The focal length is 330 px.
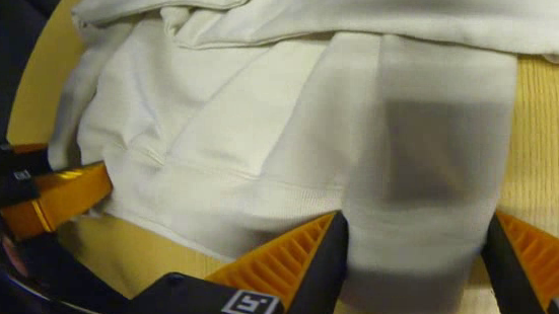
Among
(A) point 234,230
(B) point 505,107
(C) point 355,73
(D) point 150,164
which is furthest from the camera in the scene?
(D) point 150,164

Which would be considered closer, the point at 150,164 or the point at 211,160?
the point at 211,160

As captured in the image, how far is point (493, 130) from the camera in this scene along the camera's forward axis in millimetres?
115

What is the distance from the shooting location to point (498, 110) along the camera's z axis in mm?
115

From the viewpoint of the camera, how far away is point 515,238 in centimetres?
9.6

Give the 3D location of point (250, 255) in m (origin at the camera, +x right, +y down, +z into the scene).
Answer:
(-0.014, 0.042, 0.120)

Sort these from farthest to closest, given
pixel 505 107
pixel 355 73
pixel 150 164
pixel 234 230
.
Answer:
pixel 150 164 → pixel 234 230 → pixel 355 73 → pixel 505 107

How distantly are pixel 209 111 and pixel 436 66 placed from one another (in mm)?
130

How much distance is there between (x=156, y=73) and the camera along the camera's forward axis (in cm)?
23.6

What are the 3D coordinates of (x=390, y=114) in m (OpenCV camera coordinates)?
(0.047, -0.020, 0.133)

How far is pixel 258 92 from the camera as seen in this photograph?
0.18 m

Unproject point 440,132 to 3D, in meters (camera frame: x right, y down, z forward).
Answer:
(0.066, -0.010, 0.123)

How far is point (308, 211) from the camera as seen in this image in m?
0.15

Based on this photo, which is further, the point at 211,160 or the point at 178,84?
the point at 178,84

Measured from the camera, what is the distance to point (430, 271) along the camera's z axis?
120 mm

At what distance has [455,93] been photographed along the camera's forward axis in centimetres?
12.3

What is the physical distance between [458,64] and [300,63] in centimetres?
8.3

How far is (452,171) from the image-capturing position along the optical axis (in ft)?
0.39

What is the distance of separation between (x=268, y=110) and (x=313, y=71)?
0.03 meters

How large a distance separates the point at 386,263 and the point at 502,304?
0.05m

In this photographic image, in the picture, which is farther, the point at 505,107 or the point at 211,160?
the point at 211,160

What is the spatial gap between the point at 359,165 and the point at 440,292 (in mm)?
73
